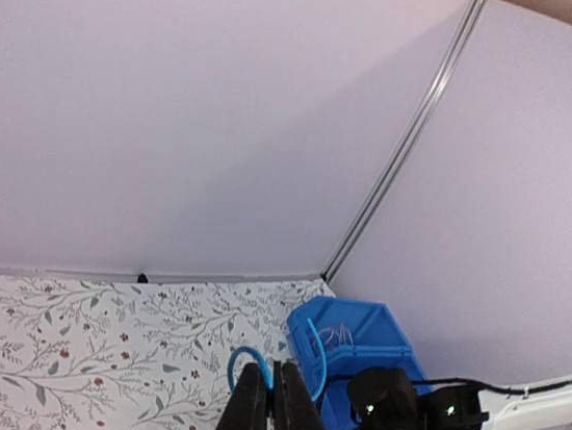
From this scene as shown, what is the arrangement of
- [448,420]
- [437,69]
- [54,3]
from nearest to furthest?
[448,420], [54,3], [437,69]

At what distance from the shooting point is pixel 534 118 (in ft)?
2.112

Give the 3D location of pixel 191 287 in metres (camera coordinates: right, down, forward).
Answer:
(-0.207, 0.163, 0.756)

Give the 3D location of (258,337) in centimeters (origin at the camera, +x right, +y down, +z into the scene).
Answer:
(-5.7, 26.1, 72.2)

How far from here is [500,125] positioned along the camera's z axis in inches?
27.93

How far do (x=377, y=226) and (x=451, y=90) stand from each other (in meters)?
0.427

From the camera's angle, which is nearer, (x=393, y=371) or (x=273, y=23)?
(x=393, y=371)

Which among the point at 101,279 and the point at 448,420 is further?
the point at 101,279

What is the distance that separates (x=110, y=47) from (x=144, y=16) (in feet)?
0.223

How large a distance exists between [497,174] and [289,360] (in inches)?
24.36

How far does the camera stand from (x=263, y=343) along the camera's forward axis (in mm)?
716

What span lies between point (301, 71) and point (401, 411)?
22.67 inches

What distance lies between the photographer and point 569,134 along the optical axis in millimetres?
580

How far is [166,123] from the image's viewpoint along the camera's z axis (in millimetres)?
561

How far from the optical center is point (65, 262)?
2.003 ft

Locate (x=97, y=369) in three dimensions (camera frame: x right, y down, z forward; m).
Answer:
(-0.301, 0.254, 0.483)

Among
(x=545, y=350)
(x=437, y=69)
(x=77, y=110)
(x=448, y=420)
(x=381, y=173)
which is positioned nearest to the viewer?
(x=448, y=420)

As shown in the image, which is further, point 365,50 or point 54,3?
point 365,50

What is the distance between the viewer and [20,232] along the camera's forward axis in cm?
52.4

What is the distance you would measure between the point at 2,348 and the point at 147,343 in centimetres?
26.0

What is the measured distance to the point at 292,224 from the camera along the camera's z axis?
2.871 feet

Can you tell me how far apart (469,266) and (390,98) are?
43.7 cm

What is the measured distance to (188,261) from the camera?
778mm
